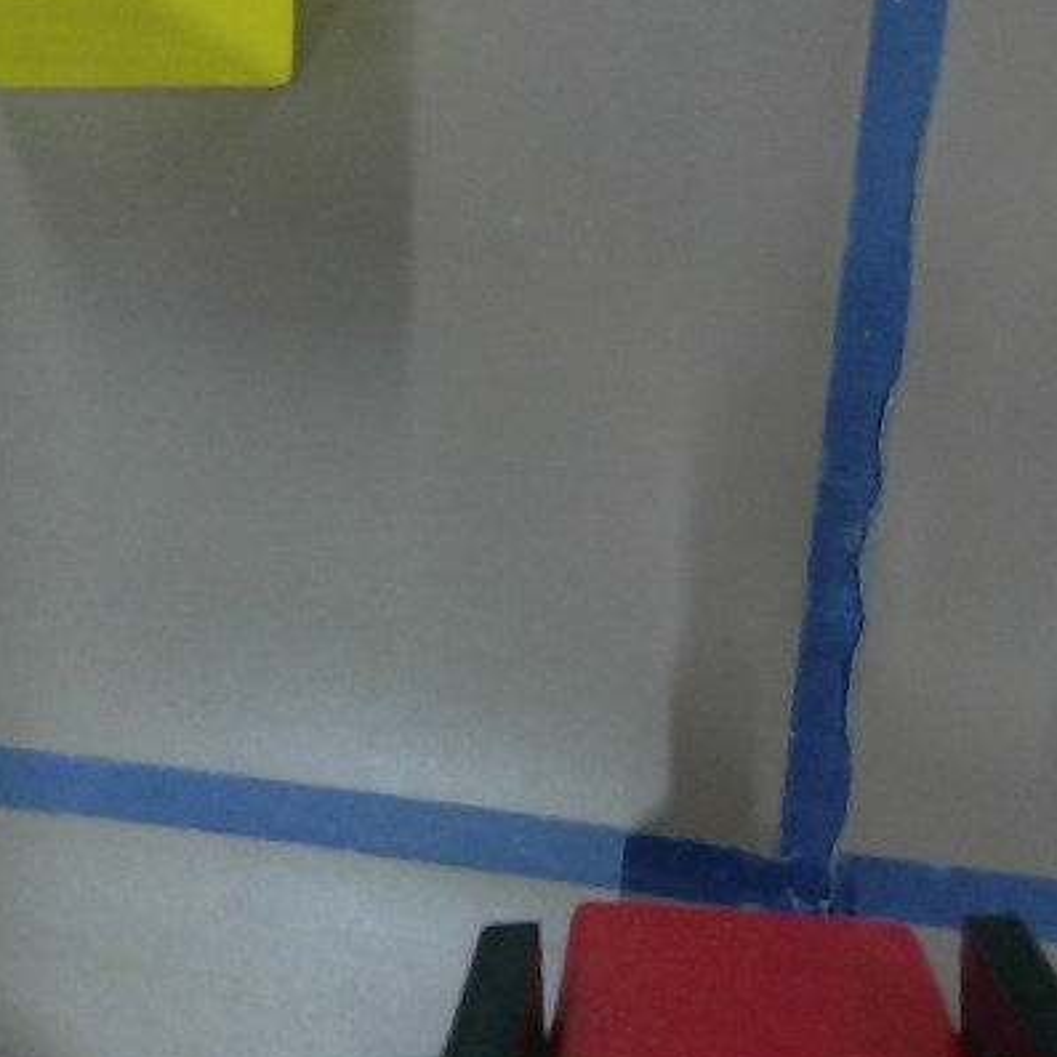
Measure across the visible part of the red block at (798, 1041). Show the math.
Physical span ≈ 4.8 cm
Opposite edges: (557, 1041), (957, 1041)
Span in pixels = 957 - 557 = 400 px
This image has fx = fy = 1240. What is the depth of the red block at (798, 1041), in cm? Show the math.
Depth = focal length × physical span / span in pixels = 1240 × 4.8 / 400 = 14.9 cm
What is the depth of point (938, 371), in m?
0.174
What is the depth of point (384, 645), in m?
0.189
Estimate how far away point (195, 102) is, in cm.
18.1
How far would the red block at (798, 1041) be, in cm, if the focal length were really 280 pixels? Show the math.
Depth = focal length × physical span / span in pixels = 280 × 4.8 / 400 = 3.4 cm
